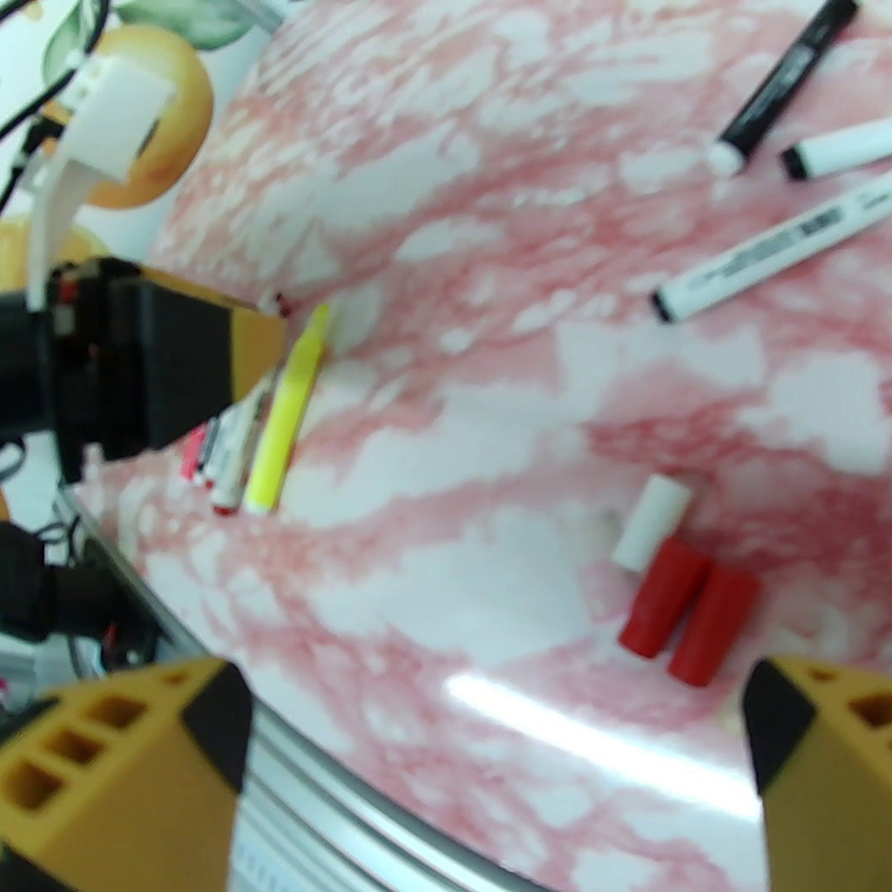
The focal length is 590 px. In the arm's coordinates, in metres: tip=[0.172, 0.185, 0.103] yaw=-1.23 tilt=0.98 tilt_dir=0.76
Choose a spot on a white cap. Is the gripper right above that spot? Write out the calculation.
White cap: pixel (665, 500)
Going straight down, the gripper lands at: (671, 669)
Gap right in the image: about 0.005 m
Gap up in the image: about 0.055 m
Image right, in the arm's axes = (cos(yaw), sin(yaw)) = (cos(-1.23), sin(-1.23)) = (0.334, -0.942)
Image up, in the arm's axes = (-sin(yaw), cos(yaw)) = (0.942, 0.334)
Move = gap right * image right + gap up * image up = 0.005 * (0.334, -0.942) + 0.055 * (0.942, 0.334) = (0.053, 0.014) m
Goal = tip + move = (0.172, 0.185) + (0.053, 0.014) = (0.225, 0.199) m
Length of the move = sqrt(0.053^2 + 0.014^2) = 0.055 m
Lined up (within 0.02 m)? 0.055 >= 0.02, so no
